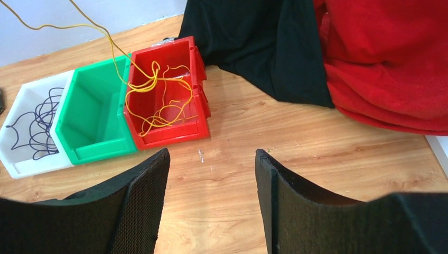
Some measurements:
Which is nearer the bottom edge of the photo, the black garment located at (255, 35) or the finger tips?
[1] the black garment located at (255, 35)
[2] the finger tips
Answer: [2]
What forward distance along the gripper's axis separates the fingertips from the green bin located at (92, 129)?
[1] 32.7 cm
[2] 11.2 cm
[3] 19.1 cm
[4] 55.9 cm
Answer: [3]
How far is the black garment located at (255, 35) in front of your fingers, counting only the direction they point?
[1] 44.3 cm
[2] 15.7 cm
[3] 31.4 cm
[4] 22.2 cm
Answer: [3]
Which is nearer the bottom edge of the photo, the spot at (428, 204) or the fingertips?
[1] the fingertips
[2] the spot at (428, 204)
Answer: [2]
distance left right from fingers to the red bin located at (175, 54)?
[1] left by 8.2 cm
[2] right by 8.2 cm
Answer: [1]
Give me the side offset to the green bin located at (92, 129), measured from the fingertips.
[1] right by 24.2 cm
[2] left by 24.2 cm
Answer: [2]
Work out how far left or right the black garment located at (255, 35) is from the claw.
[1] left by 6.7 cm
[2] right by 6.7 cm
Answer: [2]
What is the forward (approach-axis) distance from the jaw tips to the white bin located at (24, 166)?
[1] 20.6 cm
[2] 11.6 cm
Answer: [2]
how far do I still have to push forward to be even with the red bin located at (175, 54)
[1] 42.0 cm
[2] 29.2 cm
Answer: [2]
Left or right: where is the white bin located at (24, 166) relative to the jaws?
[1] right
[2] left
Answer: [2]
